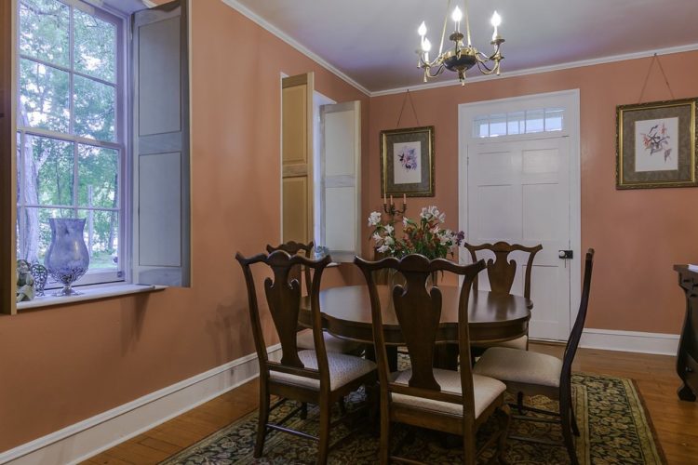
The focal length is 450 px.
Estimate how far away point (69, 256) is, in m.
2.156
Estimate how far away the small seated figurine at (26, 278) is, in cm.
199.0
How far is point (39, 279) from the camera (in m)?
2.109
